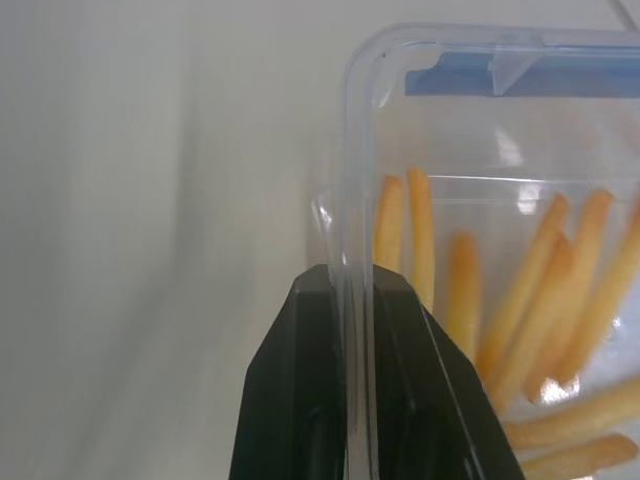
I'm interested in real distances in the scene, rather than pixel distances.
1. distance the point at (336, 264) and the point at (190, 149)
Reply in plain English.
They're about 9.9 cm apart.
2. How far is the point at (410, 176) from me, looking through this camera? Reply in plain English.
Roughly 14.2 cm from the viewpoint.
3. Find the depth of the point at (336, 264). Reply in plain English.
Somewhere near 8.4 cm.
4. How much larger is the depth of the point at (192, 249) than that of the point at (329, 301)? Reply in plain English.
My estimate is 7.2 cm.
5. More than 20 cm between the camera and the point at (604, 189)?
no
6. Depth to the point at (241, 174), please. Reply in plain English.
It's about 15.8 cm away.
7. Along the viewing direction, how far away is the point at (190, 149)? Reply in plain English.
That's 15.7 cm.
